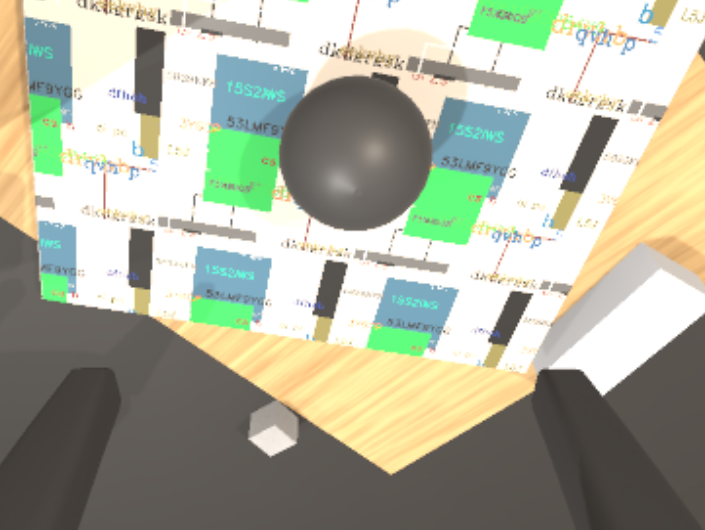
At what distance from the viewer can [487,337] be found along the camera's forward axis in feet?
1.099

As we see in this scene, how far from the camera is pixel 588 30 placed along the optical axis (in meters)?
0.246

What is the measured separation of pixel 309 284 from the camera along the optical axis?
0.311 metres

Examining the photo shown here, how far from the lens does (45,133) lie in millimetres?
260

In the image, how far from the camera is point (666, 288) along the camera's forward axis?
1.061 ft

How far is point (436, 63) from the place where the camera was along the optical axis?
9.86 inches

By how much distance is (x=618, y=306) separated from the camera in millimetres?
331

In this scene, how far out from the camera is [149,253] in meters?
0.297
